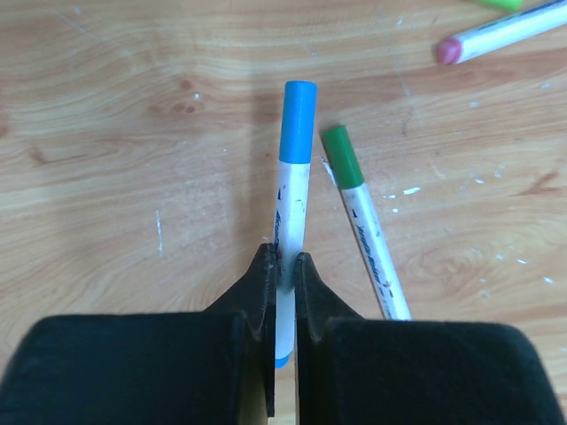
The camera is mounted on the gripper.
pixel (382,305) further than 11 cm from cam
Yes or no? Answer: Yes
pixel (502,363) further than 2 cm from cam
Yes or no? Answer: Yes
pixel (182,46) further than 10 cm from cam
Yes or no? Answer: Yes
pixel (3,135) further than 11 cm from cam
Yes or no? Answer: Yes
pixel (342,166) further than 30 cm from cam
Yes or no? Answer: No
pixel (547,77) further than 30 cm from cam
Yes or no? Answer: No
